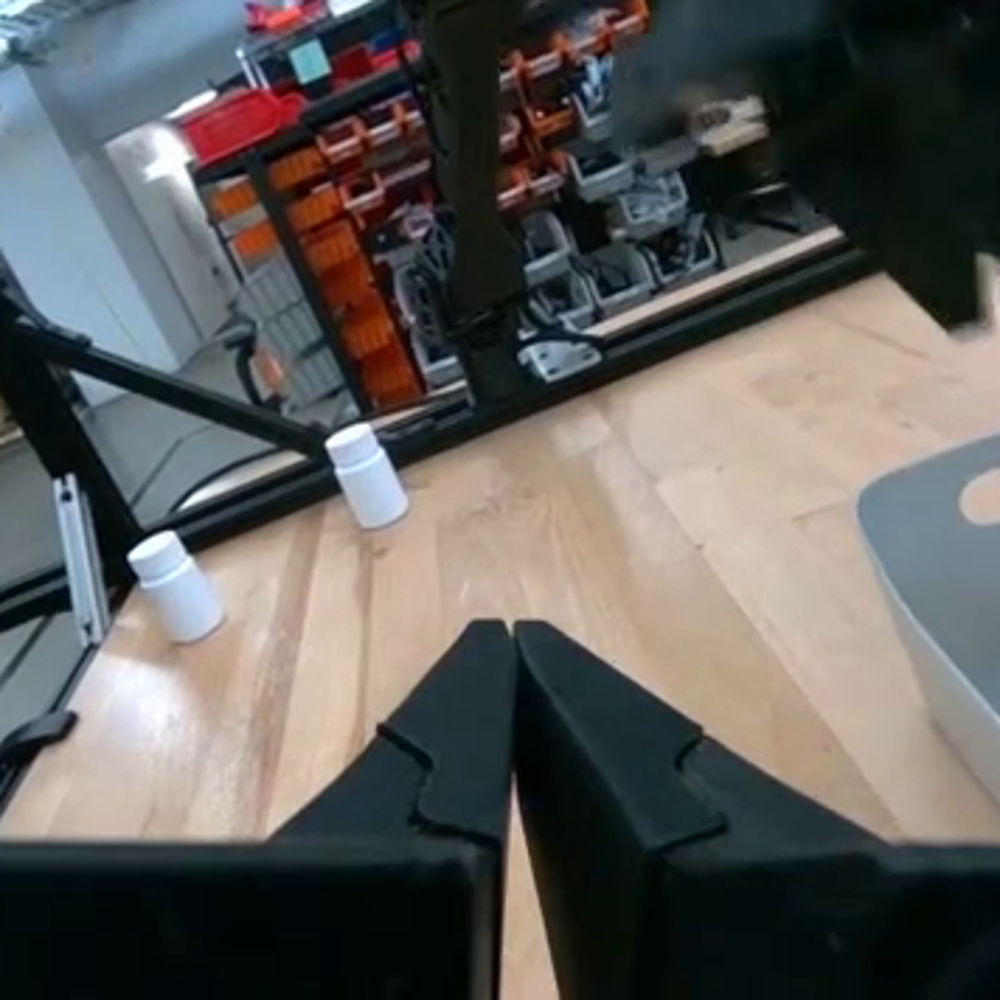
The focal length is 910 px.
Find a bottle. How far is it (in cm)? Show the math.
Location: (175, 582)
Edge pixels: (149, 538), (204, 635)
Apparent size = √((204 - 149)² + (635 - 538)²) = 112 px
Real size ≈ 7.9 cm
Distance = focal length × real size / apparent size = 910 × 7.9 / 112 = 64.2 cm
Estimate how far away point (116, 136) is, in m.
5.118
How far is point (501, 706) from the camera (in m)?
0.079
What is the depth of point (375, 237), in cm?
254.1
